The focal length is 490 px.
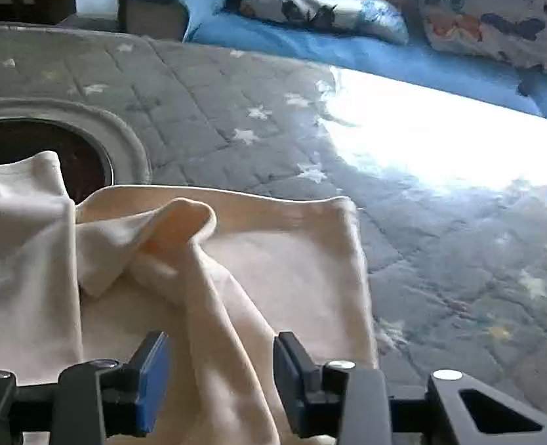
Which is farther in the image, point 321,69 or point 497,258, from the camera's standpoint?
point 321,69

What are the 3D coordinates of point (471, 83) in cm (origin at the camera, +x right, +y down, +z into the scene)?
(63.3, -43.4, 140.7)

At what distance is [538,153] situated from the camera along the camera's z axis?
473mm

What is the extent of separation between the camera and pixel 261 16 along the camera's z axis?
1576 mm

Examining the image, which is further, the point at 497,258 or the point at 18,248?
the point at 497,258

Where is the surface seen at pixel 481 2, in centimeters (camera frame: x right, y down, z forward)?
(80.7, -82.4, 158.8)

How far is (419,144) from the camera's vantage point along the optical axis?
44.9 centimetres

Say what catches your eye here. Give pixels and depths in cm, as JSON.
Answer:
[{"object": "quilted table cover", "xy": [450, 230], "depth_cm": 36.2}]

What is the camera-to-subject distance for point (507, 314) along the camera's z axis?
303mm

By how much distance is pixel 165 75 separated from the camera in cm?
50.4

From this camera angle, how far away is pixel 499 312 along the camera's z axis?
30.3 centimetres

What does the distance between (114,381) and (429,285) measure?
0.265 meters

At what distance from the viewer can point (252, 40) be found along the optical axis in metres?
1.408

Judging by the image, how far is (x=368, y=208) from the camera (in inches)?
14.59

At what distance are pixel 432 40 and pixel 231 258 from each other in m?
1.605

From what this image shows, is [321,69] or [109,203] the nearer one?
[109,203]

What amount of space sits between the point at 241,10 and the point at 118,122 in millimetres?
1346

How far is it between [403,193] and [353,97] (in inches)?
6.38
